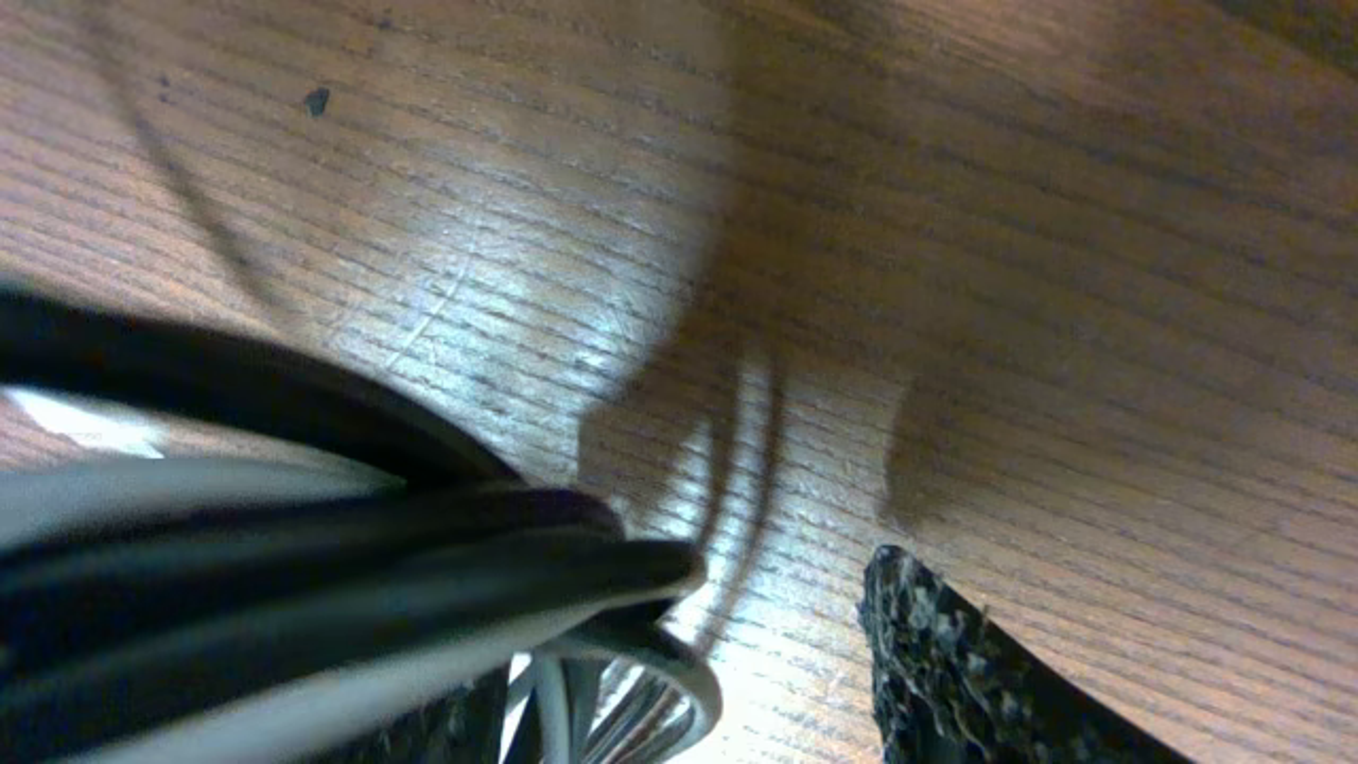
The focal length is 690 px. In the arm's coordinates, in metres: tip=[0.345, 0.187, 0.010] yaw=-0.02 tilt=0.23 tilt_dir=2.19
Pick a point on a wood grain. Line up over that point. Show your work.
Wood grain: at (856, 274)
Where the gripper would land: (689, 563)
Error right in the image ≈ 0.024 m
Error up in the image ≈ 0.048 m
Image right, in the arm's axes = (cos(yaw), sin(yaw)) = (cos(-0.02), sin(-0.02)) = (1.000, -0.020)
Image up, in the arm's axes = (-sin(yaw), cos(yaw)) = (0.020, 1.000)
Move = error right × image right + error up × image up = 0.024 × (1.000, -0.020) + 0.048 × (0.020, 1.000) = (0.025, 0.048) m
Target = tip + move = (0.345, 0.187) + (0.025, 0.048) = (0.370, 0.235) m
Distance to move = √(0.025² + 0.048²) = 0.054 m
Already lined up (within 0.02 m)? 0.054 ≥ 0.02, so no
